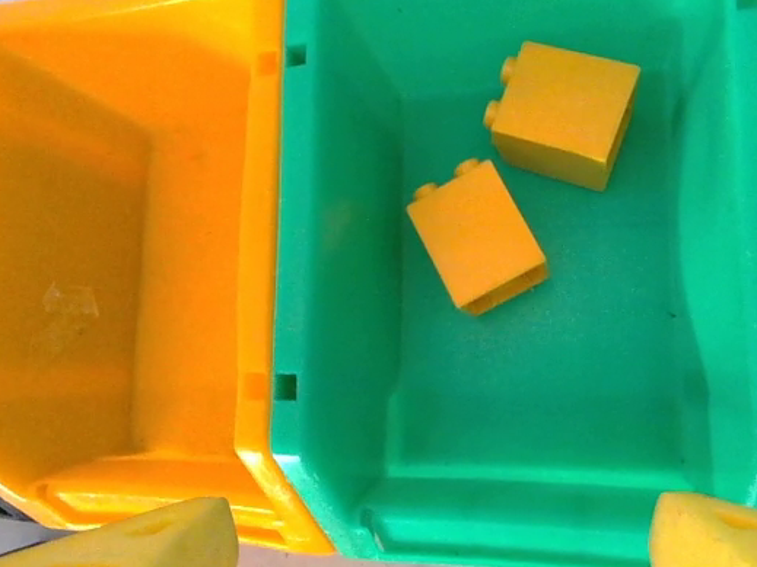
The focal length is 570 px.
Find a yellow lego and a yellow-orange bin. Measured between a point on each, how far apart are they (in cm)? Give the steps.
Yellow lego: at (560, 118), depth ≈ 18.0 cm
Yellow-orange bin: at (126, 104), depth ≈ 22.5 cm
Difference across the image ≈ 16.3 cm
Depth difference = 22.5 - 18.0 = 4.5 cm
Total distance = √(difference across the image² + depth difference²) = √(16.3² + 4.5²) = 16.9 cm
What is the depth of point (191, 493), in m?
0.185
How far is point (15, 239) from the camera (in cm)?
19.9
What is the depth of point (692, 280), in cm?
16.9
